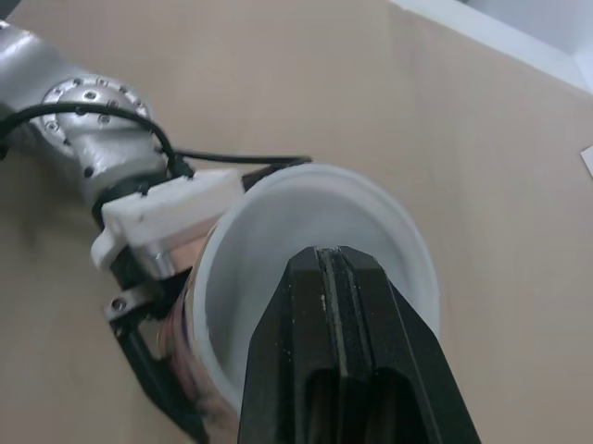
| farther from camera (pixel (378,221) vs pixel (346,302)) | Pixel (378,221) |
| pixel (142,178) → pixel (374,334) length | 0.169 metres |
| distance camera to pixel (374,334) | 0.061 metres |
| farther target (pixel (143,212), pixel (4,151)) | Pixel (4,151) |
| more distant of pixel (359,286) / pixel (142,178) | Pixel (142,178) |
